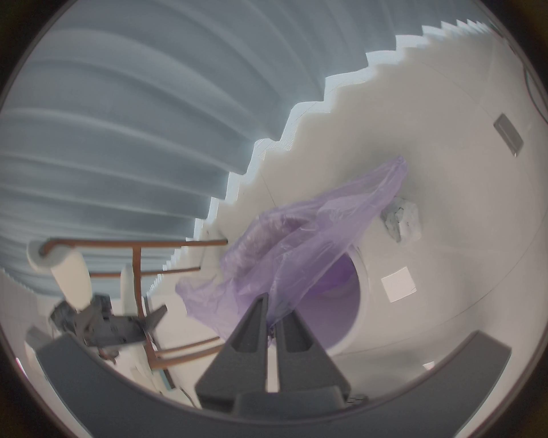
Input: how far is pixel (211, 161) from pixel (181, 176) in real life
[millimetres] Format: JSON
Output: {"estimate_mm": 129}
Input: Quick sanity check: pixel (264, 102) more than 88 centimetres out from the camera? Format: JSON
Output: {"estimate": false}
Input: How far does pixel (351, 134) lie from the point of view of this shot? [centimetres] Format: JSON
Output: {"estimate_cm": 35.7}
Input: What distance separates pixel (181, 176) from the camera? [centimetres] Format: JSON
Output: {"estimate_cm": 48.5}
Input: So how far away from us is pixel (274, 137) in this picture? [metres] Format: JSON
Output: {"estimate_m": 0.513}
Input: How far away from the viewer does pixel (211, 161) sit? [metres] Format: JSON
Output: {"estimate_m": 0.500}
